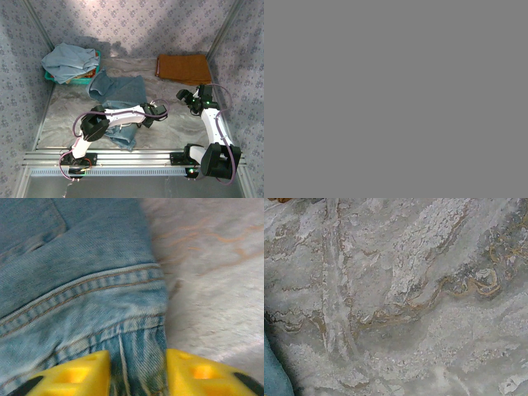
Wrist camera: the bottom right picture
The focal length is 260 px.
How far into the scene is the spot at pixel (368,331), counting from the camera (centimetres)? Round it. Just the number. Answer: 25
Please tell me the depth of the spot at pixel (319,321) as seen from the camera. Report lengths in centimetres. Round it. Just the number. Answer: 29
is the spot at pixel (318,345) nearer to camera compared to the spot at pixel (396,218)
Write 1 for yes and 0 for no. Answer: 0
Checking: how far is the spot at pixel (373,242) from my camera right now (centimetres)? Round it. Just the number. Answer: 26
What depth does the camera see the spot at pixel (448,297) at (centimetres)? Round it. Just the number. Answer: 21
